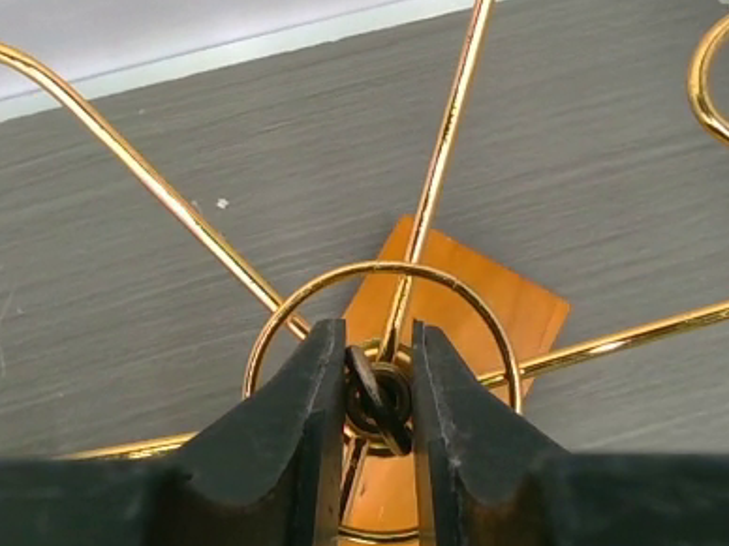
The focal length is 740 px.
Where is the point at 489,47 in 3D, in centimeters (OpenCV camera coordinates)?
(9.2, -16.6, 53.4)

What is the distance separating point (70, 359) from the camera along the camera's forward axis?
1.616 feet

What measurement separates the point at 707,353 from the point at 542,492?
48.3 cm

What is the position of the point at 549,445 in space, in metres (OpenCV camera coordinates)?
(0.021, 0.020, 0.084)

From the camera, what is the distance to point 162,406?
481 mm

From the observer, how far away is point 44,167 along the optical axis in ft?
1.740

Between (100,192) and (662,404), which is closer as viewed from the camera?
(662,404)

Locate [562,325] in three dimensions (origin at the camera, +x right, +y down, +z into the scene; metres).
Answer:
(0.129, 0.034, 0.478)

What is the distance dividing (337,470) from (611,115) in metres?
0.466

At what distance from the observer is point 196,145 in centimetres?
52.8

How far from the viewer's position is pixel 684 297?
1.569ft

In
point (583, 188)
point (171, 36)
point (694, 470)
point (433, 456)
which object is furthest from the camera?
point (171, 36)

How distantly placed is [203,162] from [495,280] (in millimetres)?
221

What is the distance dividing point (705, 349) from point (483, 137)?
204 mm

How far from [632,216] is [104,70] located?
39.8 cm

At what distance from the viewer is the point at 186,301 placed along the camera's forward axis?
498 millimetres

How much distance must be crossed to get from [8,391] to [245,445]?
18.21 inches

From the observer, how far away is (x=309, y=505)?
7.8cm

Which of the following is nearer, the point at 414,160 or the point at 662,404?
the point at 662,404

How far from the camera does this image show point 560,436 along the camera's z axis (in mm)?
461

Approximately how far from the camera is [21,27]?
497mm

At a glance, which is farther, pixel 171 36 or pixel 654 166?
pixel 171 36

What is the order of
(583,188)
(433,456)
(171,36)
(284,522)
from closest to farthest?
(284,522)
(433,456)
(583,188)
(171,36)
